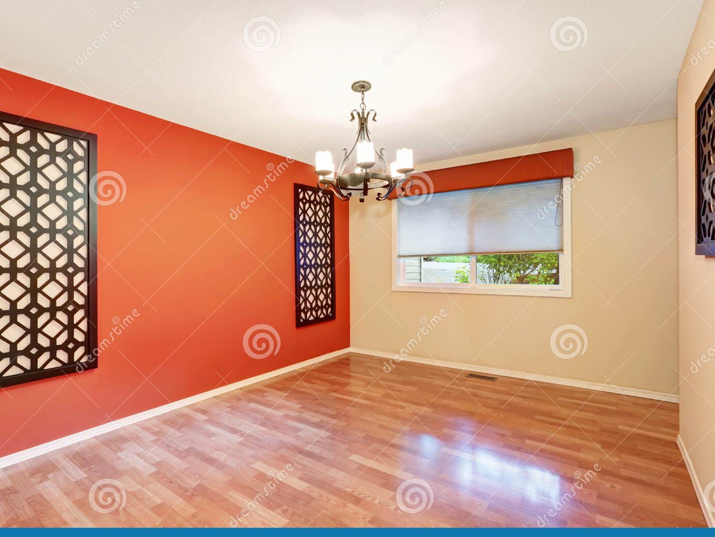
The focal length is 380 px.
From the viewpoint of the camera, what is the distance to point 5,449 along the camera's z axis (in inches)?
89.7

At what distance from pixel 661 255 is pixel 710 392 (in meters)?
2.14

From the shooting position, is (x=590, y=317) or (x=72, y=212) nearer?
(x=72, y=212)

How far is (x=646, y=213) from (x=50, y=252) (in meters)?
4.87

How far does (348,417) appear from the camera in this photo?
311cm

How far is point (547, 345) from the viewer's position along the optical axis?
4.09 m

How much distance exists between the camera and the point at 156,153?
318 cm

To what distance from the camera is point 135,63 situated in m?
2.39

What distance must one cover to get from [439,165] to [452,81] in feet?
6.58

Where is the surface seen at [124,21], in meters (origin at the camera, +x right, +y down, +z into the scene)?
(-1.24, -1.31, 2.00)

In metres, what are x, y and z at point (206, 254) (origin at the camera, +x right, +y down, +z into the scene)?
(-1.44, -0.13, 3.57)

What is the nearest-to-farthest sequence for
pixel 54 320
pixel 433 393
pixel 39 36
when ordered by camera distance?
pixel 39 36, pixel 54 320, pixel 433 393

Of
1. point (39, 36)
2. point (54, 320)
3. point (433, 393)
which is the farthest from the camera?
point (433, 393)

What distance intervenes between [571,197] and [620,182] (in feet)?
1.32

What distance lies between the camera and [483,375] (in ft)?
14.0

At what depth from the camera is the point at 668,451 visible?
2.57m

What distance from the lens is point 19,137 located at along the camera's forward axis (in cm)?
239

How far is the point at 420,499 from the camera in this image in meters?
2.01

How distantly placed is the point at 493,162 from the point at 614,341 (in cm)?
215

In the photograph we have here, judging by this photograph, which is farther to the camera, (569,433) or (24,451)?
(569,433)

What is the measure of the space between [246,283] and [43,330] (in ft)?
5.85

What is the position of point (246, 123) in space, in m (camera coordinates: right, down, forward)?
(-0.99, -1.28, 3.39)

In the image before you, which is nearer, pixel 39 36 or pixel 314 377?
pixel 39 36
